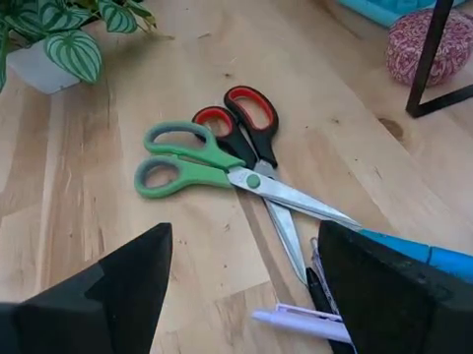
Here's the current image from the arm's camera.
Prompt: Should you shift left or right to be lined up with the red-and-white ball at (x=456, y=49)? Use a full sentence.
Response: Compared with the jaws, the red-and-white ball at (x=456, y=49) is off to the right.

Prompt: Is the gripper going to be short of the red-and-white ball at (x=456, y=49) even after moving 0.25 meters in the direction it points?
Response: No

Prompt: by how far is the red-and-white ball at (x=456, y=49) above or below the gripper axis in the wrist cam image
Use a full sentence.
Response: The gripper's vertical error to the red-and-white ball at (x=456, y=49), expressed in its own frame, is 0.064 meters up.

